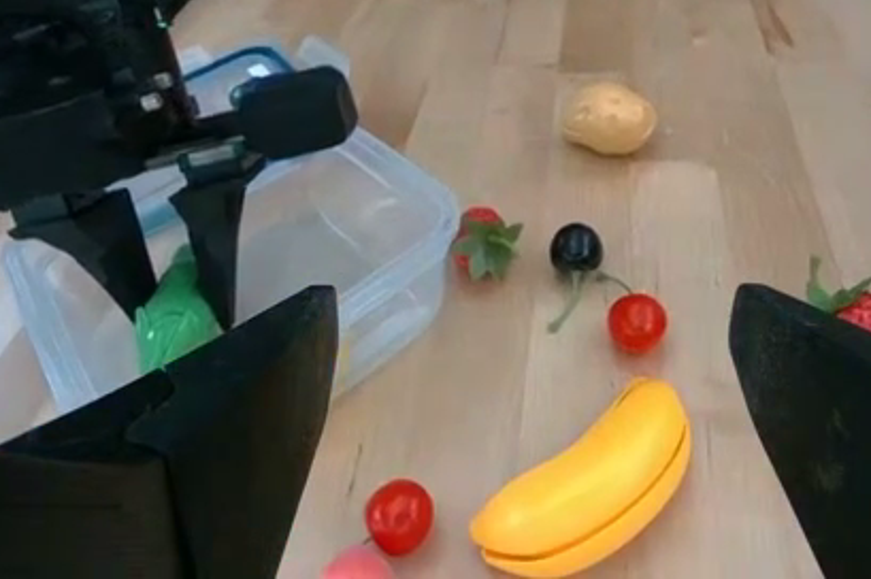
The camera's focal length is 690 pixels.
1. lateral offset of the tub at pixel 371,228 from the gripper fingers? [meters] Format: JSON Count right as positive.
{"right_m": -0.059}
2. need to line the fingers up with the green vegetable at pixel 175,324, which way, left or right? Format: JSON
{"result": "left"}
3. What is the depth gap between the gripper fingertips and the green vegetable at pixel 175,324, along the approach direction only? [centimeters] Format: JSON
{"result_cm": 15.4}
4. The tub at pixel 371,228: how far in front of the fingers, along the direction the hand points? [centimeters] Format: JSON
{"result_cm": 26.2}
